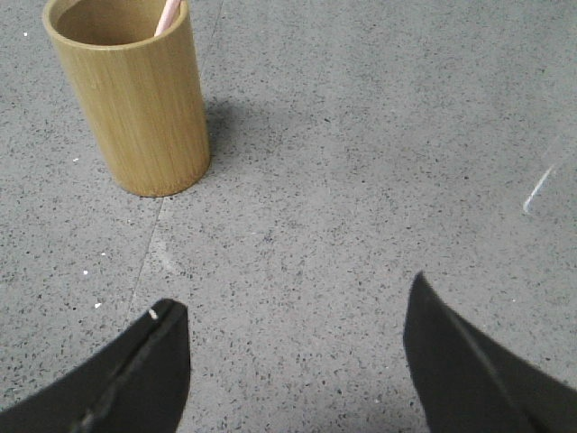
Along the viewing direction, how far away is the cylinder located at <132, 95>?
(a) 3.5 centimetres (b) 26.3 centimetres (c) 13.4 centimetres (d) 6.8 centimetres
(b)
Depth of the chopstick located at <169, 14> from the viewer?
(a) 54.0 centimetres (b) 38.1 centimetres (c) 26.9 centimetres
(c)
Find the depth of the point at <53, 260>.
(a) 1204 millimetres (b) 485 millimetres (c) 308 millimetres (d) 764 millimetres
(c)
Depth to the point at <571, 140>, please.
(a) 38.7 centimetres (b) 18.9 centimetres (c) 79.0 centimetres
(a)
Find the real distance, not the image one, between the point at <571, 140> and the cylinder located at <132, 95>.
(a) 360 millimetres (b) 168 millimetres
(a)
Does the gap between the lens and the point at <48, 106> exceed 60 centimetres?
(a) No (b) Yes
(a)
